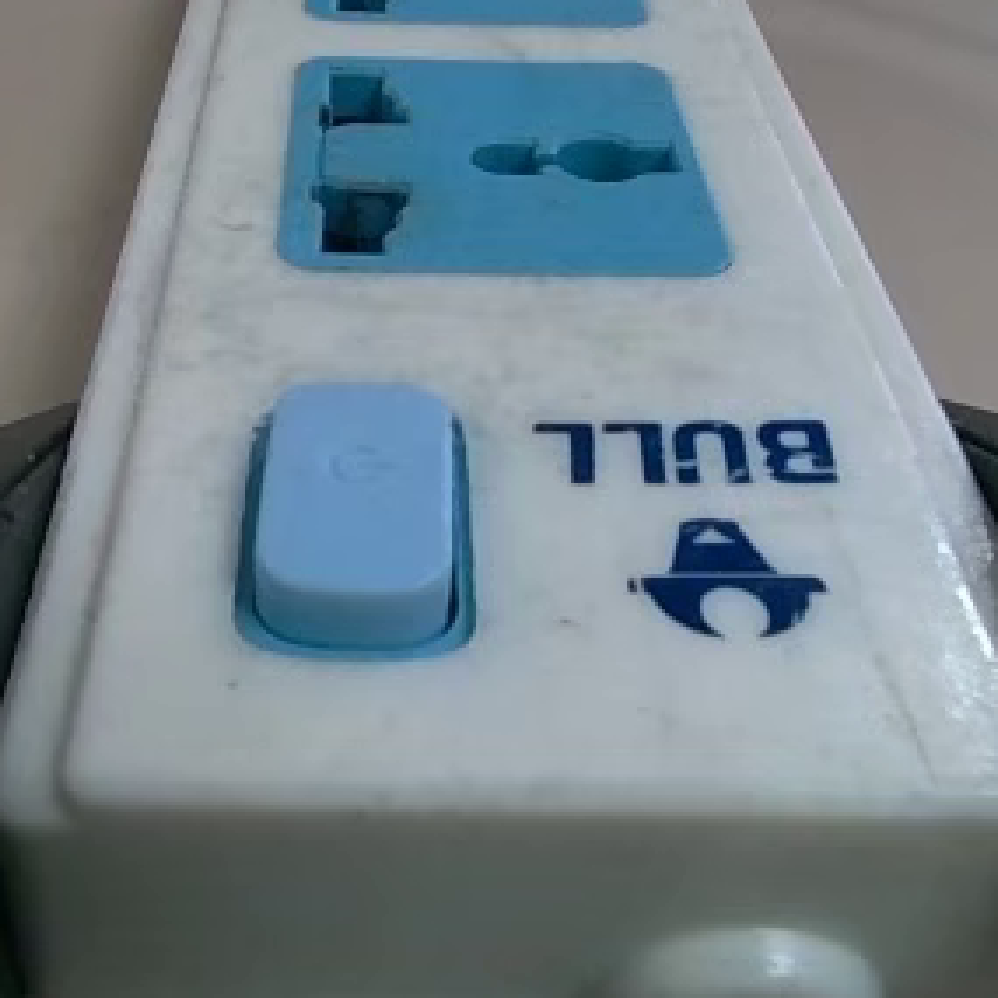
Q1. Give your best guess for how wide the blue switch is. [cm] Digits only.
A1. 1.1

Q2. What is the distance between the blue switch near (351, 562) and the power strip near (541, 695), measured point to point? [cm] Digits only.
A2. 1.2

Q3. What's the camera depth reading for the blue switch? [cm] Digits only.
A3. 7.1

